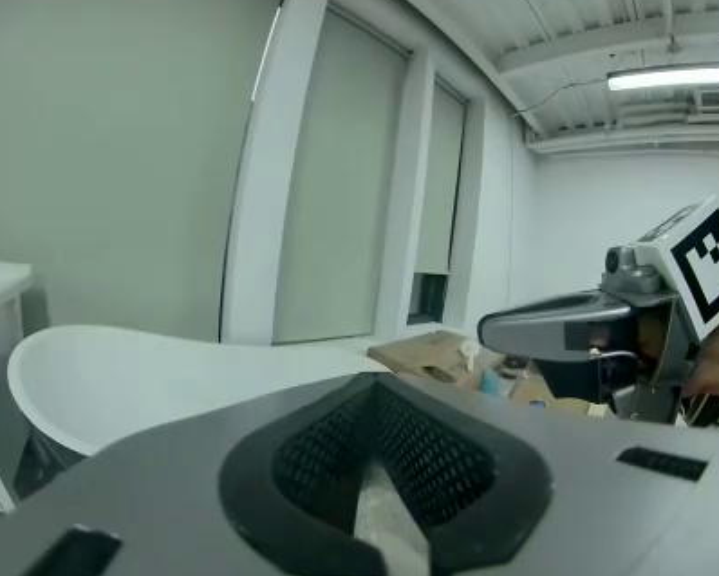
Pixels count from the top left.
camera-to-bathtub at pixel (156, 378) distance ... 0.9m
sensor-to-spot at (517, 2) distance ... 1.1m
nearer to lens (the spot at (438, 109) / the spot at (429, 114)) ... the spot at (429, 114)
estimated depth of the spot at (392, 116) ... 1.6m
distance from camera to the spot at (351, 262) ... 1.7m
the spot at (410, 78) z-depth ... 1.6m
